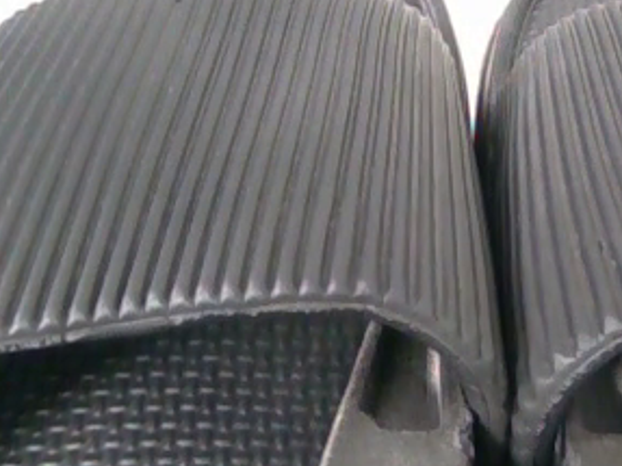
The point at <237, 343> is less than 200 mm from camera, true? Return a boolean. True
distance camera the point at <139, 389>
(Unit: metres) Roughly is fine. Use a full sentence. Looking through the camera, the point at <139, 389> is about 0.10 m away.
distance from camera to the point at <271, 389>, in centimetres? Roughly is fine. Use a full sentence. The estimated depth of the point at <271, 389> from the camera is 10 cm.
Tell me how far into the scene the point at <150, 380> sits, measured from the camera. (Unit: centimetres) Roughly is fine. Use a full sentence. The point at <150, 380> lies at roughly 10 cm from the camera.
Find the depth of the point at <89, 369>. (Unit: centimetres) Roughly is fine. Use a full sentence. Measured from the camera, the point at <89, 369> is 10 cm away.
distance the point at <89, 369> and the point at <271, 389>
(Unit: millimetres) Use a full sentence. The distance of the point at <89, 369> from the point at <271, 389> is about 25 mm.
